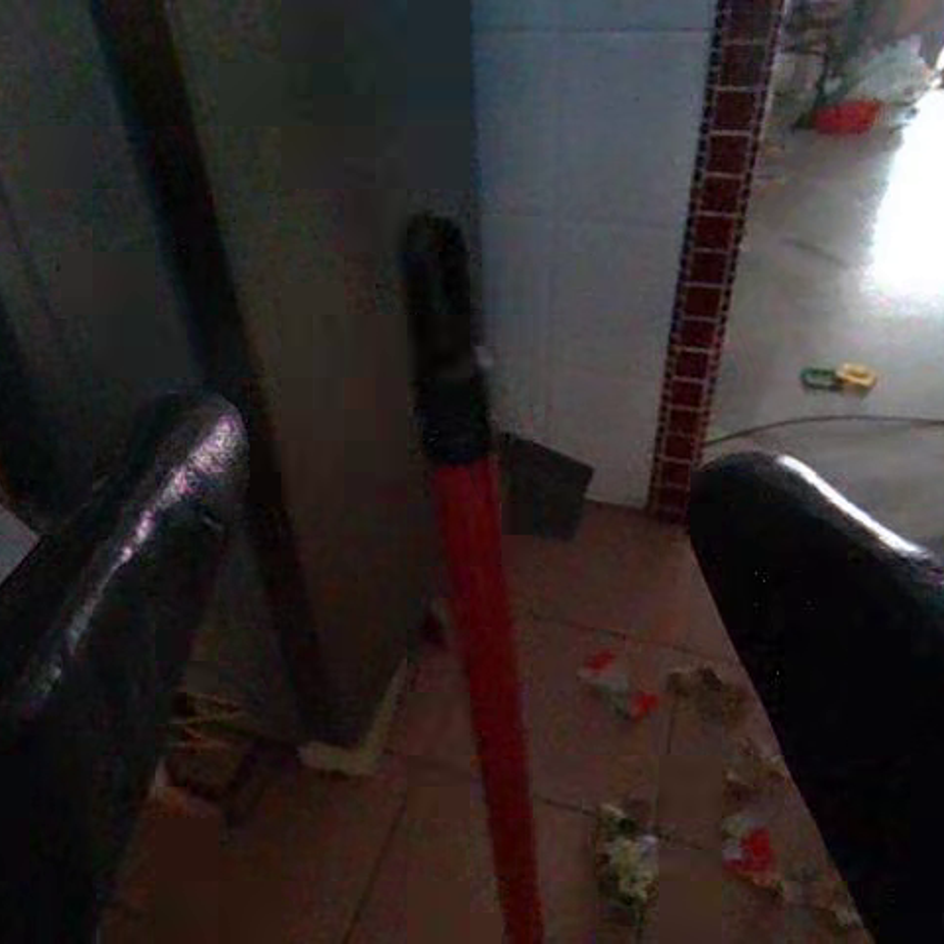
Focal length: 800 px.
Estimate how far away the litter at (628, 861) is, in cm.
86.6
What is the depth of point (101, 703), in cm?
6.5
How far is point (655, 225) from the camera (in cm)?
109.1
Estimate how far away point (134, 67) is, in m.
0.51
